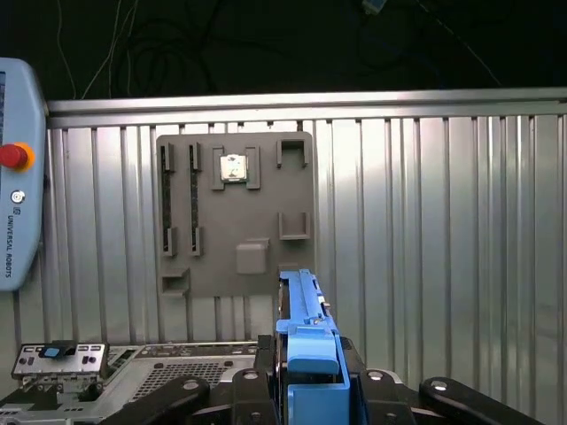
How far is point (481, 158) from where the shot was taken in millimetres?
475

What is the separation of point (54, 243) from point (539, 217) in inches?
26.24

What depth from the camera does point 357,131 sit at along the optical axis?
47.6 cm

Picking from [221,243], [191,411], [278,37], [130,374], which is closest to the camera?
[191,411]

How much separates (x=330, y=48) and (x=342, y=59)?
0.060 m

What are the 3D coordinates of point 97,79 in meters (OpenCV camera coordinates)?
(-0.685, -0.509, 1.279)

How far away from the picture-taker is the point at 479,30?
1286 millimetres

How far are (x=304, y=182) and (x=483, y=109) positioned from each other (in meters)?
0.264

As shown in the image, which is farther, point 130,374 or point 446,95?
point 446,95

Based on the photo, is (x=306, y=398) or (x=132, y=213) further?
(x=132, y=213)

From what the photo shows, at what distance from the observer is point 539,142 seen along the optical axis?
1.562 ft

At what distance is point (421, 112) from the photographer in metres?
0.471

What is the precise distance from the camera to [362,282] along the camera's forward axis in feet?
1.570

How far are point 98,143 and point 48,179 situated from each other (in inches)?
3.24

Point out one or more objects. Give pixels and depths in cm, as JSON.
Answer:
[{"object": "teach pendant", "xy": [17, 168], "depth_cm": 43.1}, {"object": "disk", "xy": [304, 310], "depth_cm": 16.7}, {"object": "ribbed metal table", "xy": [442, 247], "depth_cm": 47.7}, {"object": "grey fixture plate", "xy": [234, 212], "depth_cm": 46.3}]

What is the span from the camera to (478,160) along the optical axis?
1.557 ft

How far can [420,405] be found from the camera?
0.106 m

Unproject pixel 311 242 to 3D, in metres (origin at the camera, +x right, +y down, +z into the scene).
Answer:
(0.037, 0.033, 0.470)
